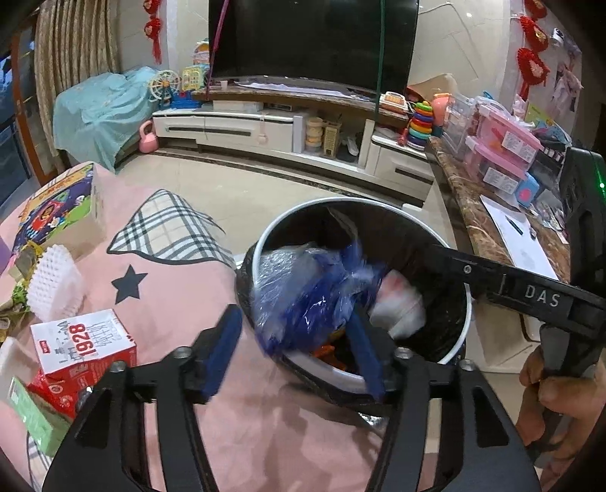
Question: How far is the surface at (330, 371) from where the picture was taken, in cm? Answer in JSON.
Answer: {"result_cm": 12}

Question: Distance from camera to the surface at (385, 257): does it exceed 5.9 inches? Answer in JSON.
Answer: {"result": true}

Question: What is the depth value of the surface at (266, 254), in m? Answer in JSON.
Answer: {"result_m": 0.19}

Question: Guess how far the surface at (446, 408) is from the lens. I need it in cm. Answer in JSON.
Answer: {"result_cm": 6}

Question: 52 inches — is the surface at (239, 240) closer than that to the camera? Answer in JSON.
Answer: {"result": true}

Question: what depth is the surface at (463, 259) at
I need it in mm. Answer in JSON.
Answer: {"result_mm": 118}

